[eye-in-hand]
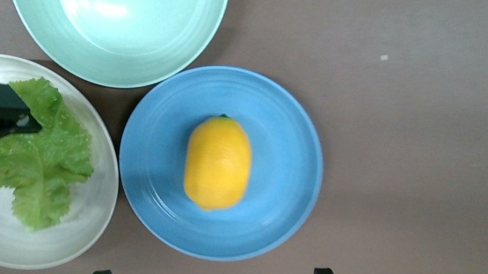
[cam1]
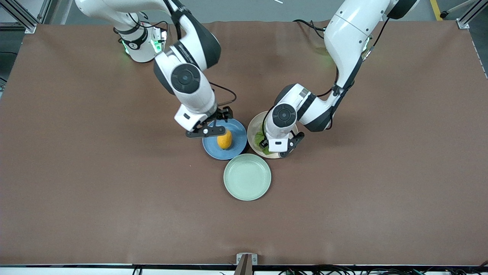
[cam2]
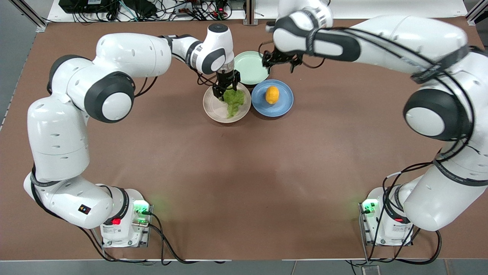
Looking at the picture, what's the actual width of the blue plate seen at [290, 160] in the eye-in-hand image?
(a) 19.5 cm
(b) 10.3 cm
a
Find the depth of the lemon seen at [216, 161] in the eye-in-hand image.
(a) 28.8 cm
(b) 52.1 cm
a
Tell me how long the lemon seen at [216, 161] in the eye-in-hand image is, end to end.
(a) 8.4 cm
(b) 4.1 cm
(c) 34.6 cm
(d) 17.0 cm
a
